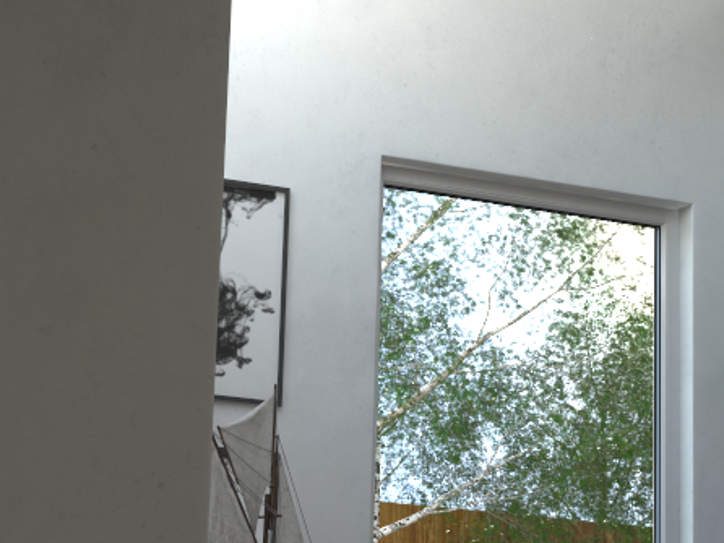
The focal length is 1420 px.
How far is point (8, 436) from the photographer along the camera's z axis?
5.16 ft

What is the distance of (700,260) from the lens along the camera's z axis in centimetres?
442

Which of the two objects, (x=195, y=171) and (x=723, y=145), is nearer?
(x=195, y=171)

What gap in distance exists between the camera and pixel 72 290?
1642mm

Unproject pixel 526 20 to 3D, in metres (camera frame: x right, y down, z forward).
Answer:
(0.45, -0.70, 4.30)

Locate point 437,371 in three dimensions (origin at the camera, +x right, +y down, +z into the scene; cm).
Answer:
(20, 28, 406)

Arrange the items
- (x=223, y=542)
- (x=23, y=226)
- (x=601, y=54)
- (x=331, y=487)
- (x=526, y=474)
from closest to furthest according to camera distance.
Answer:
(x=23, y=226)
(x=223, y=542)
(x=331, y=487)
(x=526, y=474)
(x=601, y=54)

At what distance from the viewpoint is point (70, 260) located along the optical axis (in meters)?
1.65

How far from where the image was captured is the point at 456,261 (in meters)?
4.16

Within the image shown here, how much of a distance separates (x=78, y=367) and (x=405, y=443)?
7.91ft

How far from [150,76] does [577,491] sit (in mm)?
2725

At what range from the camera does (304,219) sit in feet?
12.6

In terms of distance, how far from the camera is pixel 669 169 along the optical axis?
4.43 m

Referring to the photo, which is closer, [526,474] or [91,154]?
[91,154]

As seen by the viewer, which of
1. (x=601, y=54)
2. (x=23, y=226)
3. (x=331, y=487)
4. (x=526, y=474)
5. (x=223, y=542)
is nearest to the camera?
(x=23, y=226)

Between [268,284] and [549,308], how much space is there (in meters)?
0.91

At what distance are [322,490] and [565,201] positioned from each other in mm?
1162

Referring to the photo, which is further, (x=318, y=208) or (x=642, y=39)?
(x=642, y=39)

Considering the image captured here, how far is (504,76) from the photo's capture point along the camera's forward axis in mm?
4230

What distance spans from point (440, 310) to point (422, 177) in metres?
0.37

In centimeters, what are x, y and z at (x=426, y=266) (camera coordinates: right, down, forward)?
(17, -1, 411)

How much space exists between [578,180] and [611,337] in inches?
18.1

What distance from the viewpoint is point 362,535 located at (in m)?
3.76
